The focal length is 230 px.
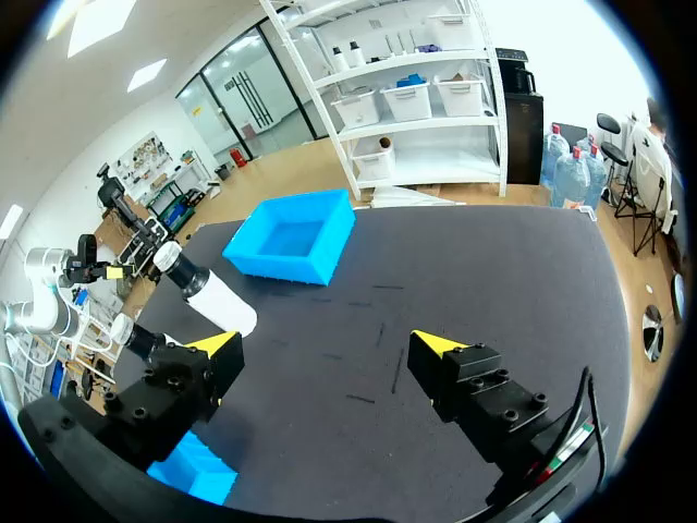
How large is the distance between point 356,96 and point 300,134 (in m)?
2.59

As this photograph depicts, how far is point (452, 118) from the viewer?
1004 millimetres

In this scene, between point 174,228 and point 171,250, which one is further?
point 174,228

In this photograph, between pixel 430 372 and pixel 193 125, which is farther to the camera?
pixel 193 125

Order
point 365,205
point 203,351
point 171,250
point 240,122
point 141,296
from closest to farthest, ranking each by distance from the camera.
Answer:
point 203,351 → point 171,250 → point 365,205 → point 141,296 → point 240,122

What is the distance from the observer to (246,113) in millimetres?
3305

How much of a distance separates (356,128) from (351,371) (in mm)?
1487

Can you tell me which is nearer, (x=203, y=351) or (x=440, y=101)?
(x=203, y=351)

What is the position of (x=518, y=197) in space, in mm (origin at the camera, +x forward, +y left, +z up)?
(1143, -1221, 382)

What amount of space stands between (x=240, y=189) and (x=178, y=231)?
1376mm

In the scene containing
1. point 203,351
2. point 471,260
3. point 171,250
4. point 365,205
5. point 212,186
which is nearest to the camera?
point 203,351

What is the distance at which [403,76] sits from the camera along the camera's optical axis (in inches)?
48.29

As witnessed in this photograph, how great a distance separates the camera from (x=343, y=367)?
0.880ft

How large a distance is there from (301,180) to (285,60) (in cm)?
197.7

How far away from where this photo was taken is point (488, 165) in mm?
1250

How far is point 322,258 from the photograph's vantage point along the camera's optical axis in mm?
349

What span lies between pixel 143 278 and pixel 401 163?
13.070 feet

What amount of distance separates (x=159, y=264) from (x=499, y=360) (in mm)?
342

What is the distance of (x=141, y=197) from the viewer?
117.33 inches

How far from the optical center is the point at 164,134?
316.0cm

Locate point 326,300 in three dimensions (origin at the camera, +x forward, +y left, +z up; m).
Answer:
(0.351, 0.015, -0.070)

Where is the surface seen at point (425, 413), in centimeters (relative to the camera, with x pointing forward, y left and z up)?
(19.4, -9.8, -17.3)

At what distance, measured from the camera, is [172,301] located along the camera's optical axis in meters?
0.53
